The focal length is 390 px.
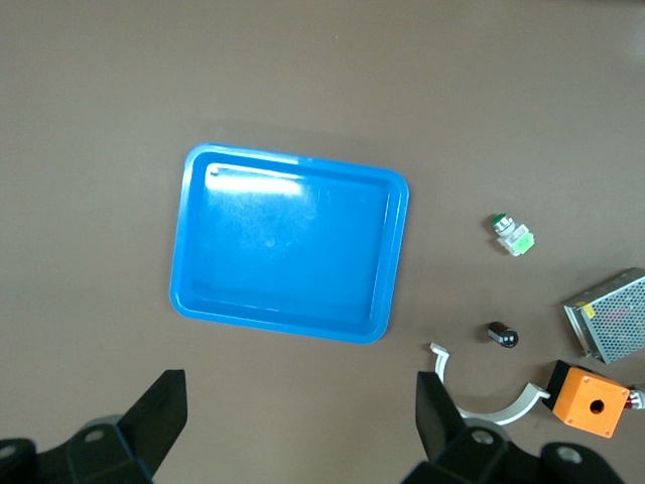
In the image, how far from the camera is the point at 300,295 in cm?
61.3

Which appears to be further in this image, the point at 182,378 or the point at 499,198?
the point at 499,198

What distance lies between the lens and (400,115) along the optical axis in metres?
0.589

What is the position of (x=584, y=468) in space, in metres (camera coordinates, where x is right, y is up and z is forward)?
(0.061, -0.052, 0.091)

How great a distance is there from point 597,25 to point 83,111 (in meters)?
0.783

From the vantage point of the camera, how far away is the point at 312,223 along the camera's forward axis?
603mm

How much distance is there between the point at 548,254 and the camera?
0.605 metres

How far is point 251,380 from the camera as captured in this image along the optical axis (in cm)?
62.4

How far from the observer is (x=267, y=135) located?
1.946ft

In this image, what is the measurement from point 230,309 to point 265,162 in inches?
9.05

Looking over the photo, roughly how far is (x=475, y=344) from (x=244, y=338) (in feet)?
1.201

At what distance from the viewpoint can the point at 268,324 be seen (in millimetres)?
591

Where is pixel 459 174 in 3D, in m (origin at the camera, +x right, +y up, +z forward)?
(0.204, 0.109, 0.595)

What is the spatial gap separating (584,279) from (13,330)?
2.983 ft

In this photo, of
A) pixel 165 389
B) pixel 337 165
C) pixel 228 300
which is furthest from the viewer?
pixel 228 300

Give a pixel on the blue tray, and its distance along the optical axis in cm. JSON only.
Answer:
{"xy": [288, 246], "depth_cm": 60.6}

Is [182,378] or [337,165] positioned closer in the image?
[182,378]

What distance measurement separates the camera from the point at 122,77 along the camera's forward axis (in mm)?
587
